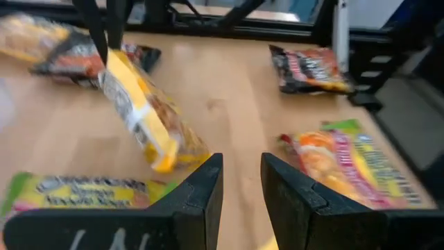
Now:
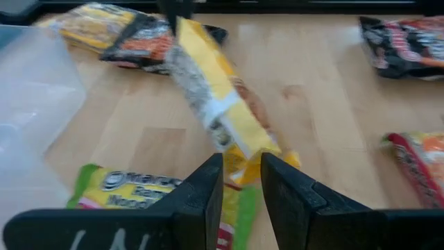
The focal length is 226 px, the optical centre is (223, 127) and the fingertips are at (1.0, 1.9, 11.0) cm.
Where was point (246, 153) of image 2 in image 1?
[158, 150]
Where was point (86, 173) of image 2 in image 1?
[19, 181]
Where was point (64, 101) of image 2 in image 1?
out of view
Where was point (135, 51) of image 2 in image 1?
[70, 67]
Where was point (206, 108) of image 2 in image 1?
[129, 117]
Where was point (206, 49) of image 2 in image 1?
[129, 73]
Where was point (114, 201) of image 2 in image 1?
[50, 202]
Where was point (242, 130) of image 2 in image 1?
[154, 131]
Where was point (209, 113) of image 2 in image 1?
[132, 120]
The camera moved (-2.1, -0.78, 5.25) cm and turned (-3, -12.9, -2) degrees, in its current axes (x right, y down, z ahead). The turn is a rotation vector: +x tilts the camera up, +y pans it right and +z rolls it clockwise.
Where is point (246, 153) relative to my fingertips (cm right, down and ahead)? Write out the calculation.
In image 1: (158, 150)
Lens distortion: small
Corrected for the turn = (158, 150) rotated by (3, 12.9, 2) degrees = (210, 136)
Shift in x = 210 - 246 = -36 px
Pixels from centre = 210 - 223 = -13 px
Depth = (focal length * move right - pixels from centre * move ahead) / shift = (226 * (-2.1) - (-13) * 5.25) / (-36) = (-474.6 - (-68.25)) / (-36) = -406.35 / (-36) = 11.3 cm
Right of the camera = (x - centre x) * depth / focal length = (246 - 223) * 11.3 / 226 = 1.2 cm
Down from the camera = (y - centre y) * depth / focal length = (153 - 127) * 11.3 / 226 = 1.3 cm
From the fingertips = (right, down, depth) - fingertips = (1.2, 1.3, 11.3) - (1.0, 1.9, 11.0) = (0.2, -0.6, 0.3) cm
Between the fingers? maybe
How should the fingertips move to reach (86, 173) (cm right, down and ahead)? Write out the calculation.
In image 1: (19, 181)
Lens distortion: small
Corrected for the turn = (19, 181) rotated by (3, 12.9, 2) degrees = (97, 156)
Shift in y = 156 - 173 = -17 px
Pixels from centre = 156 - 127 = 29 px
Depth = (focal length * move down - pixels from centre * move ahead) / shift = (226 * (-0.78) - 29 * 5.25) / (-17) = (-176.28 - 152.25) / (-17) = -328.53 / (-17) = 19.3 cm
Right of the camera ≈ -11.9 cm
Down from the camera ≈ 4.0 cm
From the fingertips = (right, down, depth) - fingertips = (-11.9, 4.0, 19.3) - (1.0, 1.9, 11.0) = (-12.9, 2.1, 8.3) cm
Between the fingers? no
